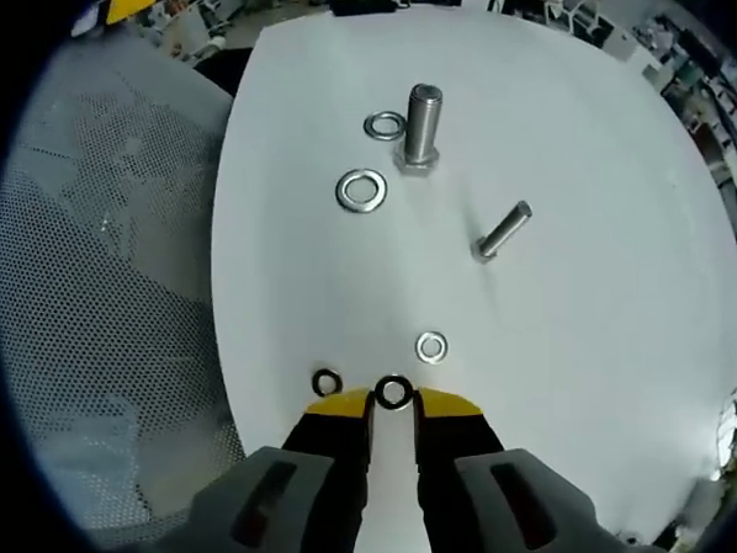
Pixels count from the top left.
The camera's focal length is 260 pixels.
From the camera's point of view, is the spot at (386,496) or the spot at (399,83) farther away?
Answer: The spot at (399,83)
Along the viewing direction, how far away is the spot at (519,148) (cm)?
Answer: 18.3 centimetres
I'd like the distance from the camera to the spot at (576,291). In cm, please.
Answer: 15.1 centimetres
Estimate how far from the lens the spot at (424,244) is. In cm, please.
Answer: 16.7 centimetres
Given 20 centimetres, is the spot at (386,440) nearer the camera than that? Answer yes or no.
Answer: Yes
